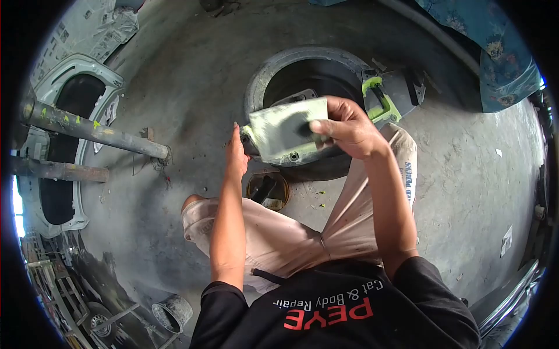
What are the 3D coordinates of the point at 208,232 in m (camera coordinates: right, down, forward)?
(-0.200, 0.142, 0.425)

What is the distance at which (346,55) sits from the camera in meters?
0.57

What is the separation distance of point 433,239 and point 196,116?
1.44 m

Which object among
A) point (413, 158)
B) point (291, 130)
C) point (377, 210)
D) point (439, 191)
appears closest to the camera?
point (291, 130)

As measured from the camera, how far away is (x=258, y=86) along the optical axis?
598mm

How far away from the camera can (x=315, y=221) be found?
29.24 inches

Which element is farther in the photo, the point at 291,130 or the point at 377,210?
the point at 377,210

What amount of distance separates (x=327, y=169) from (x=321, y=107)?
1.092 ft

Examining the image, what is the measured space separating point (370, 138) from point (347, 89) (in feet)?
2.05

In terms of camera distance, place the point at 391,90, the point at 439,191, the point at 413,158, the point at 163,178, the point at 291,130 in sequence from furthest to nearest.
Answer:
the point at 163,178, the point at 439,191, the point at 391,90, the point at 413,158, the point at 291,130

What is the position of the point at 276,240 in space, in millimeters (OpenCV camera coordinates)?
(-22, 165, 460)

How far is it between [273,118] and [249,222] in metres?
0.32

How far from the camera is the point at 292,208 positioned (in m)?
0.77

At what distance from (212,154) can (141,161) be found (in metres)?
0.57

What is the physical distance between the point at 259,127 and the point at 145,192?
40.52 inches

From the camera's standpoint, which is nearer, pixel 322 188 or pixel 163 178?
pixel 322 188

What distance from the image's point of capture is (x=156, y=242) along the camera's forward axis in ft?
2.64

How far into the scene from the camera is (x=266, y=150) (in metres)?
0.25

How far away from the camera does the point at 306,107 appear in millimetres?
236

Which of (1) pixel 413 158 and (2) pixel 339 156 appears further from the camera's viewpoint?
(2) pixel 339 156

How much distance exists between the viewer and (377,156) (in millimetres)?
277

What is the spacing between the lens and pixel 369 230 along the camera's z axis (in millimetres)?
413

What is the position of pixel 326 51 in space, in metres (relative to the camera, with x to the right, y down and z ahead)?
(0.171, -0.514, 0.581)
